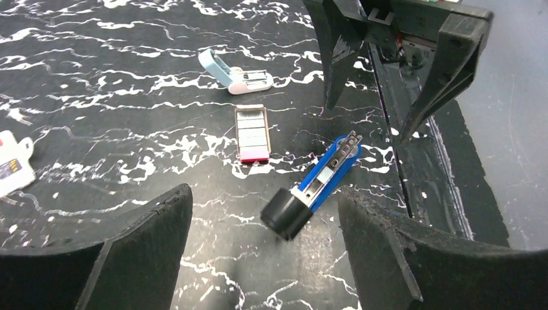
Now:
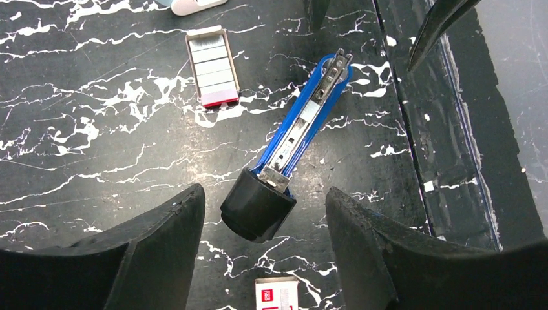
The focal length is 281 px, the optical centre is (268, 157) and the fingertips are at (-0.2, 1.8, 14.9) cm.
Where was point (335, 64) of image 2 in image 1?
[348, 142]
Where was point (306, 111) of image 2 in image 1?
[322, 174]
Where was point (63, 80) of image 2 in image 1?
[138, 128]
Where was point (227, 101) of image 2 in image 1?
[259, 159]
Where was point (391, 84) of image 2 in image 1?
[394, 165]
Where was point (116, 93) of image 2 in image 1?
[175, 142]
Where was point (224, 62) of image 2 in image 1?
[261, 130]
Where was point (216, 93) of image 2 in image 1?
[252, 152]
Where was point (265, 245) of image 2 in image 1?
[276, 285]
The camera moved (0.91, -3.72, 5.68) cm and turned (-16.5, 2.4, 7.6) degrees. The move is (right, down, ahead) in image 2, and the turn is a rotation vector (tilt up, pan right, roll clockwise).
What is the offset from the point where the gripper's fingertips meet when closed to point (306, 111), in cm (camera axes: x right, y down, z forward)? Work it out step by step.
Match in image 1: (322, 174)
Lens distortion: small
Without the rotation = (322, 174) rotated by (16.5, -2.4, -7.6) degrees = (308, 86)
Parallax in y = 86 - 111 = -25 px
Pixels from centre = 86 - 157 = -71 px
Depth = (focal length * move down - pixels from centre * move ahead) / parallax = (281 * (-3.72) - (-71) * 5.68) / (-25) = (-1045.32 - (-403.28)) / (-25) = -642.04 / (-25) = 25.7 cm
Right of the camera = (x - centre x) * depth / focal length = (306 - 268) * 25.7 / 281 = 3.5 cm
Down from the camera = (y - centre y) * depth / focal length = (111 - 157) * 25.7 / 281 = -4.2 cm
From the fingertips = (right, down, depth) - fingertips = (3.5, -4.2, 25.7) - (-0.2, 1.8, 14.9) = (3.7, -6.0, 10.8) cm
Would closing now pinch that exact spot? no
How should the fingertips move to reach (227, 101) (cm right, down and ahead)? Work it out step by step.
Match in image 1: (259, 159)
Lens distortion: small
Without the rotation = (259, 159) rotated by (16.5, -2.4, -7.6) degrees = (241, 78)
Parallax in y = 78 - 101 = -23 px
Pixels from centre = 78 - 157 = -79 px
Depth = (focal length * move down - pixels from centre * move ahead) / parallax = (281 * (-3.72) - (-79) * 5.68) / (-23) = (-1045.32 - (-448.72)) / (-23) = -596.6 / (-23) = 25.9 cm
Right of the camera = (x - centre x) * depth / focal length = (227 - 268) * 25.9 / 281 = -3.8 cm
Down from the camera = (y - centre y) * depth / focal length = (101 - 157) * 25.9 / 281 = -5.2 cm
From the fingertips = (right, down, depth) - fingertips = (-3.8, -5.2, 25.9) - (-0.2, 1.8, 14.9) = (-3.6, -7.0, 11.0) cm
Would closing now pinch that exact spot? no
